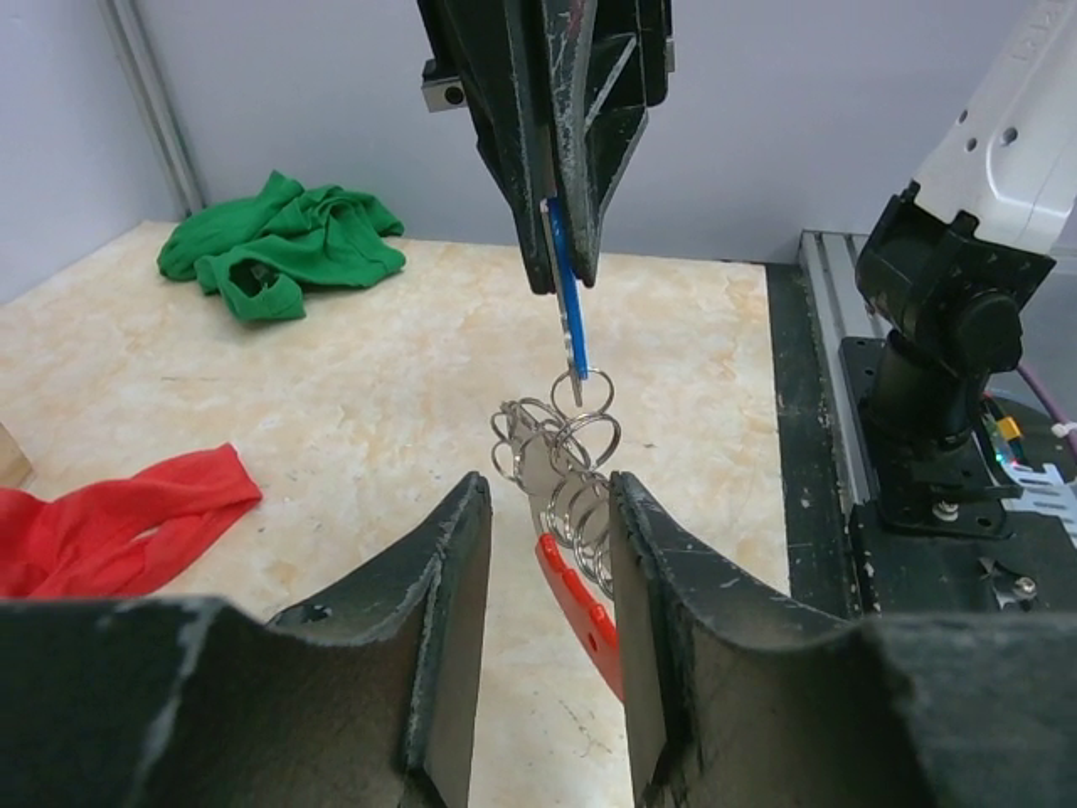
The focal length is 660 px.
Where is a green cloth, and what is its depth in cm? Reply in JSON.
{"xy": [263, 248], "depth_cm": 58.9}
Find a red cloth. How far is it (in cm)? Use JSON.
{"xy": [79, 546], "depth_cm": 36.5}
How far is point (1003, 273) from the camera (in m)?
0.334
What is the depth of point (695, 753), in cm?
6.2
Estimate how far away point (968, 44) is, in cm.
56.4
